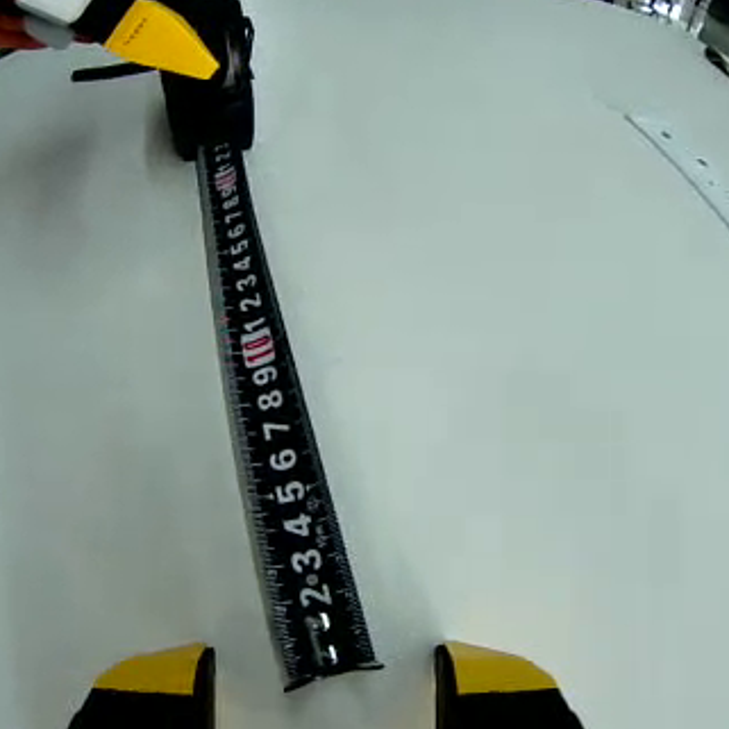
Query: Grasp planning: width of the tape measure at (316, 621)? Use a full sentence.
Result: The real-world width of the tape measure at (316, 621) is close to 2.3 cm.
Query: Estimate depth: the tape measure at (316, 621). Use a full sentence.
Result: The distance between the lens and the tape measure at (316, 621) is 11.5 cm.
